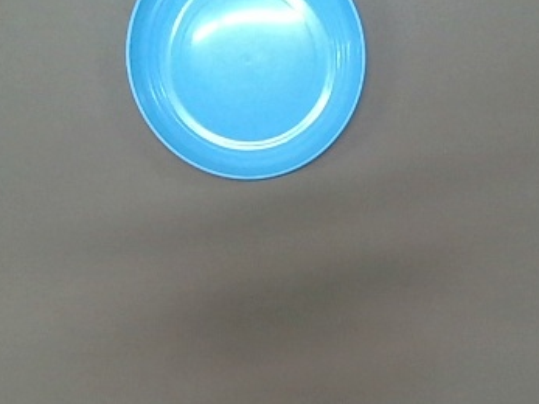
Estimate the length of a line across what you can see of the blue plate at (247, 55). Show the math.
True size ≈ 19.6 cm
Edge pixels: (128, 55), (364, 55)
Size in the image = 364 − 128 = 236 px
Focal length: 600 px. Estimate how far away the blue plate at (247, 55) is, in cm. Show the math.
Distance from the camera = focal length × true size / size in the image = 600 × 19.6 / 236 = 49.8 cm
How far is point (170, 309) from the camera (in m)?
0.585
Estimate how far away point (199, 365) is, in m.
0.603
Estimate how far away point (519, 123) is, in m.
0.542
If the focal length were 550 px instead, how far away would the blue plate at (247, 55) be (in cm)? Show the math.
Distance from the camera = focal length × true size / size in the image = 550 × 19.6 / 236 = 45.7 cm
